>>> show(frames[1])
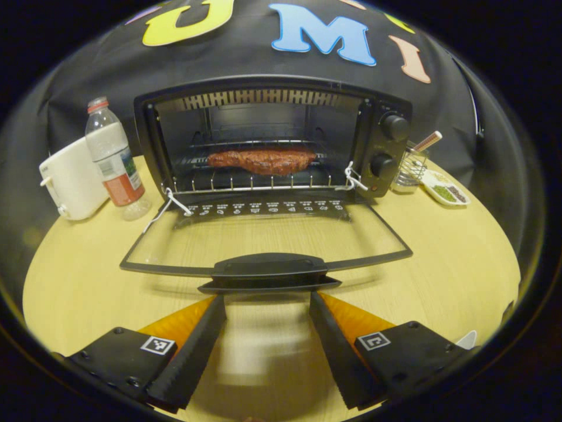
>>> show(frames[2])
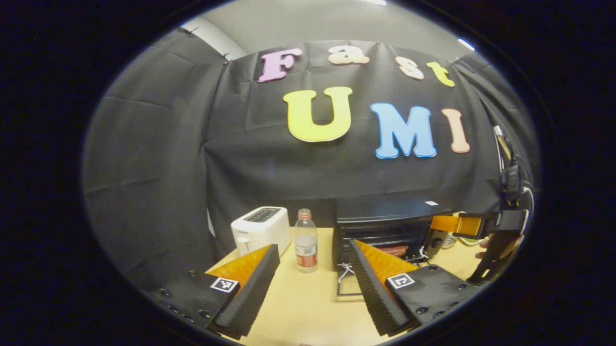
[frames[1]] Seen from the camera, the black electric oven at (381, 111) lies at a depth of 18.2 cm.
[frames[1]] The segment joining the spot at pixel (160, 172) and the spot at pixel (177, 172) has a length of 3.6 cm.
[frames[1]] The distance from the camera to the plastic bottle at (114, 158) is 17.4 cm.
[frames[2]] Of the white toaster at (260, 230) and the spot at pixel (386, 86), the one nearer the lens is the white toaster at (260, 230).
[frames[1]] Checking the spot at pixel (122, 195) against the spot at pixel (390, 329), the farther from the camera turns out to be the spot at pixel (122, 195).
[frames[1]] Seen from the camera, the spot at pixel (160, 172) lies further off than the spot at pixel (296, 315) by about 6.0 cm.
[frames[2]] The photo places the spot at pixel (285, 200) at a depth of 75.1 cm.
